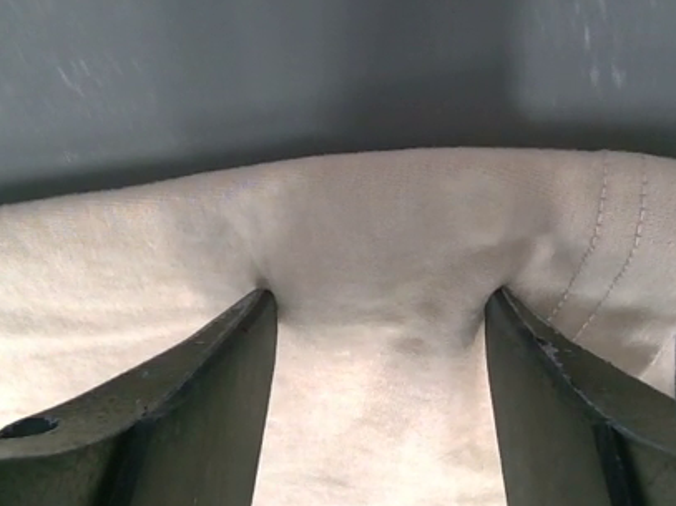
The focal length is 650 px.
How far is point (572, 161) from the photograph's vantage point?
121mm

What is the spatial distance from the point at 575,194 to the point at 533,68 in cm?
2.6

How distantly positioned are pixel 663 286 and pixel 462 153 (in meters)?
0.05

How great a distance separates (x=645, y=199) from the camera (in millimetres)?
121

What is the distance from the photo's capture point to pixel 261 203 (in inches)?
5.14

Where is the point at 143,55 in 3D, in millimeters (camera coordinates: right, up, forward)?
(-35, 35, 117)

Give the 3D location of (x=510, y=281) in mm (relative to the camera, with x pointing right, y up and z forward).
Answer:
(36, -6, 135)

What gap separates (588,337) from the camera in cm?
14.0

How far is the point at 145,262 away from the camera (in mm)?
140

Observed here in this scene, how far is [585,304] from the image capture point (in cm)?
13.5

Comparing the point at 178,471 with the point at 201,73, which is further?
the point at 201,73

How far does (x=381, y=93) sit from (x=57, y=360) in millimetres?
99

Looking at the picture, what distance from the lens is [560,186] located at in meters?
0.12

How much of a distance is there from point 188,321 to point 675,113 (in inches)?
4.30

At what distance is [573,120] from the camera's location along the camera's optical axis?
11.8 cm

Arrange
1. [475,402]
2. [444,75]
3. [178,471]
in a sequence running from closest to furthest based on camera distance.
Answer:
1. [178,471]
2. [444,75]
3. [475,402]

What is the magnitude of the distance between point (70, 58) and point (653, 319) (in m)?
0.13

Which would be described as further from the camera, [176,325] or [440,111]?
[176,325]

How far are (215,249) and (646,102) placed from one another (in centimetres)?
9.0

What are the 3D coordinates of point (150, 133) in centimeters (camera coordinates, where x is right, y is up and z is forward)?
(-3.6, 2.3, 12.7)

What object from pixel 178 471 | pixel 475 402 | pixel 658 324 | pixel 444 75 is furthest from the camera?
pixel 475 402

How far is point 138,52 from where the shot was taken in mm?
117

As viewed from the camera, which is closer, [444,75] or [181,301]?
[444,75]
